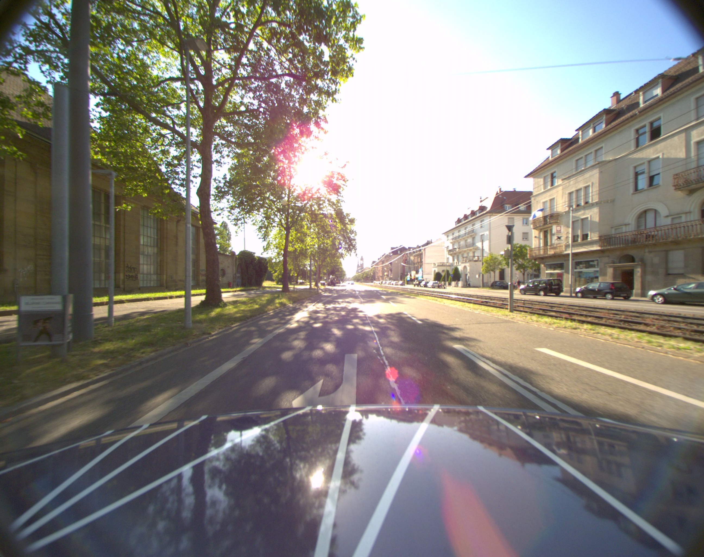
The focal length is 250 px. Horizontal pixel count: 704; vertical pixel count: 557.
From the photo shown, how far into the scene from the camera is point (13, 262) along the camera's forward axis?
11.5 meters

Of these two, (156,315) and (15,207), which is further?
(15,207)

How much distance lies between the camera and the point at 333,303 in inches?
696

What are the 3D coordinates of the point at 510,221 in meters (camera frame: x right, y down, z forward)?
(33.95, -12.91, 53.32)

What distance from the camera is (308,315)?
40.5 feet

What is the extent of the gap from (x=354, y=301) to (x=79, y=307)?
14080mm

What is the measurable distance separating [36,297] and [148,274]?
752 centimetres

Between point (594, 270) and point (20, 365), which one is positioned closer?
point (20, 365)

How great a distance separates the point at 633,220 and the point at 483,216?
34905mm

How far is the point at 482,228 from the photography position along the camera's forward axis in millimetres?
55677

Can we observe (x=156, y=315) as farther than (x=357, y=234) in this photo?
No

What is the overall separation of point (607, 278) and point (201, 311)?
1312 inches

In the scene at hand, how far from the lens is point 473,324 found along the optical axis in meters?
8.45

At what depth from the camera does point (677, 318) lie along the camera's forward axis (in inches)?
369

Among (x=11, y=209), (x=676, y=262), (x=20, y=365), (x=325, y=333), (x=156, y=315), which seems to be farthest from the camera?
(x=676, y=262)

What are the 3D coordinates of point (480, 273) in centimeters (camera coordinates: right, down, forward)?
(2759, -162, 5348)

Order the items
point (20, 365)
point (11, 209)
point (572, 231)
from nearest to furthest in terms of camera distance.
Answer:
1. point (20, 365)
2. point (11, 209)
3. point (572, 231)

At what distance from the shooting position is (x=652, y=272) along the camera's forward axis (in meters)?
20.2

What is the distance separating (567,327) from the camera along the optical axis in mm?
7291

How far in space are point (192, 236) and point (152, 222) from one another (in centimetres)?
558

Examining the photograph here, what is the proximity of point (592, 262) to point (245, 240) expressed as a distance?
150 feet

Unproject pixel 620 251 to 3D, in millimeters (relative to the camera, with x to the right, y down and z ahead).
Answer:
(24319, -2667, 22540)

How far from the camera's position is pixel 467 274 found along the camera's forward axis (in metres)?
53.8
